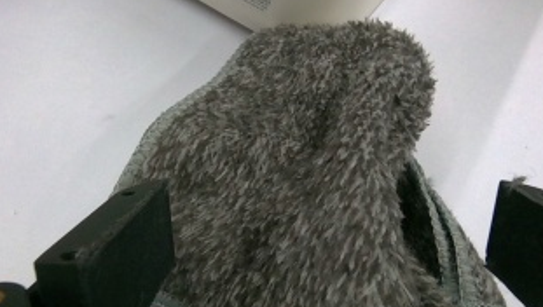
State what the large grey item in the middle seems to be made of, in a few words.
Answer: Soft, fluffy fabric
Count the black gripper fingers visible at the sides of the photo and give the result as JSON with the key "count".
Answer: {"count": 2}
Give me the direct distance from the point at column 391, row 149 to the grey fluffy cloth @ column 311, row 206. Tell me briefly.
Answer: Best guess: 0.046 m.
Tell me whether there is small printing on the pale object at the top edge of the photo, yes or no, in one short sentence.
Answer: Yes, there is small printing on it.
